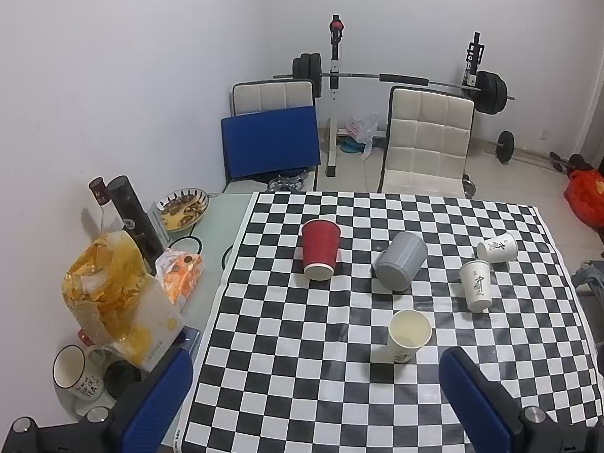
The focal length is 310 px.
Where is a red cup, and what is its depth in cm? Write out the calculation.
Location: (321, 248)
Edges: (320, 218), (320, 280)
Span in pixels = 280 - 218 = 62 px
Actual span ≈ 13.4 cm
Distance = focal length · actual span / span in pixels = 310 · 13.4 / 62 = 67.0 cm
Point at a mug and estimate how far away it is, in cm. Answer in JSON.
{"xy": [74, 371], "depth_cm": 45.4}
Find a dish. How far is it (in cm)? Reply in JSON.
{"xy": [183, 209], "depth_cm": 83.6}
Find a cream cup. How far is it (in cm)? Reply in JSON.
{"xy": [409, 336], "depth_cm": 49.0}
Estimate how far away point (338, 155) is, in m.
2.383
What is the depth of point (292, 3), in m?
1.724
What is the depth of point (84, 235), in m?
0.560
